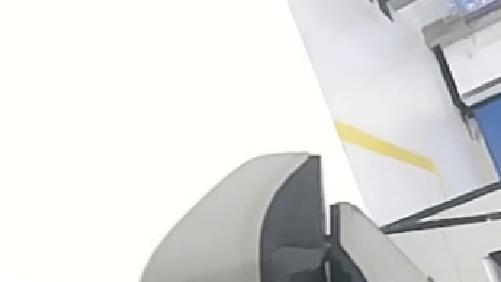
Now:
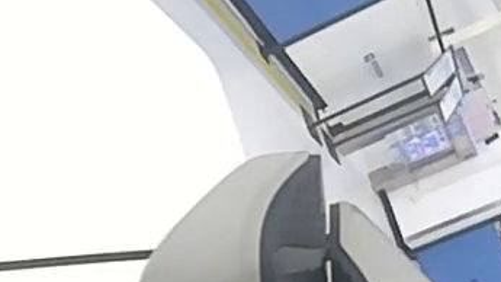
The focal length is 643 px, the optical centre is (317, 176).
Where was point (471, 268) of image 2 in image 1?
out of view
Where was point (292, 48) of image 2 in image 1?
out of view
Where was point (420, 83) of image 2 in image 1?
out of view
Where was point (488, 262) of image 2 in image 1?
out of view
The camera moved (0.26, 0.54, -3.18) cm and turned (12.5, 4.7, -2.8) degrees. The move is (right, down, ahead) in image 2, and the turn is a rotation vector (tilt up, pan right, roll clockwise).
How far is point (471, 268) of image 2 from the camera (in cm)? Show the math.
Same point in image 1: out of view, so can't triangulate
Estimated depth ≈ 362.1 cm
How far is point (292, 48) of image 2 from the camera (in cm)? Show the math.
Same point in image 1: out of view, so can't triangulate
Estimated depth ≈ 288.9 cm
